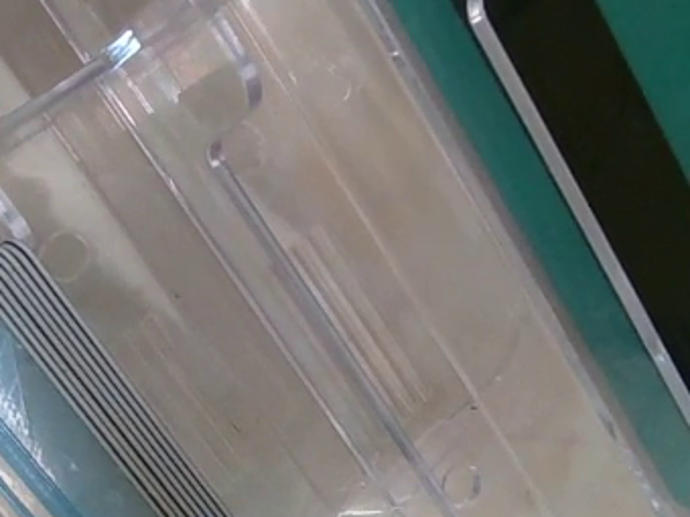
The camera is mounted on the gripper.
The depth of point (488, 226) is 182 millimeters.
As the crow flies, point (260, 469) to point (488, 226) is 73 millimeters.
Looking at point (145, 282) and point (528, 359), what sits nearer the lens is point (145, 282).
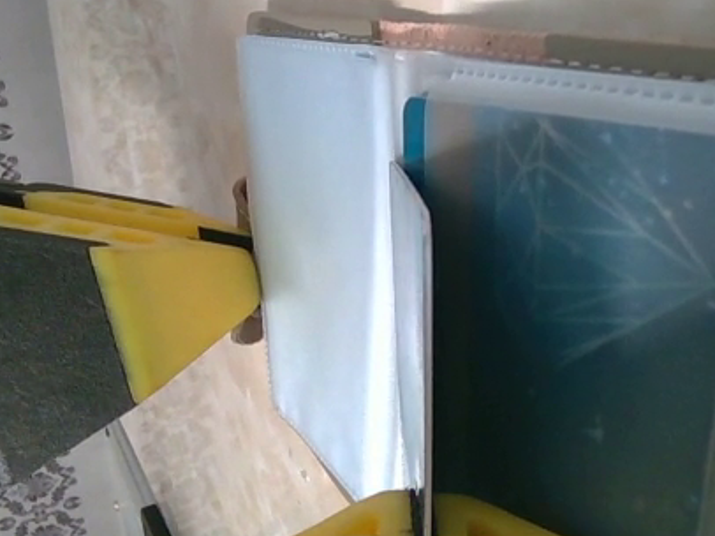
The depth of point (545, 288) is 89 millimeters.
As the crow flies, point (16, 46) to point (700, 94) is 599 millimeters.
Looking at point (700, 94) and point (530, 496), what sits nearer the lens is point (700, 94).
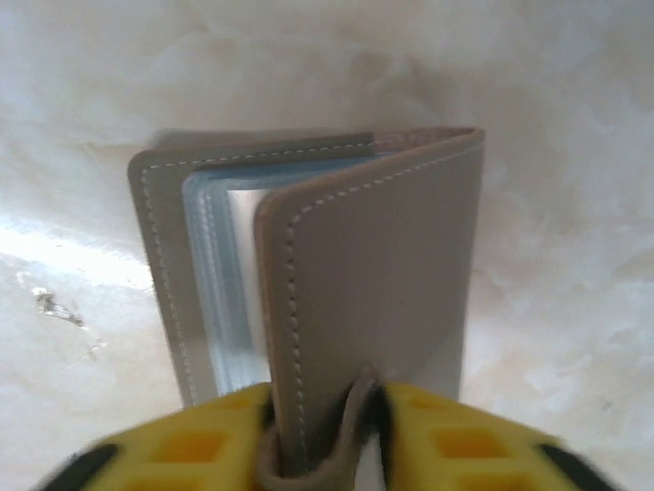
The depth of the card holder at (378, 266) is 76 millimeters.
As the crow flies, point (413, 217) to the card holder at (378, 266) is 14 millimeters.
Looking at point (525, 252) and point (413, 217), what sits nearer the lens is point (413, 217).
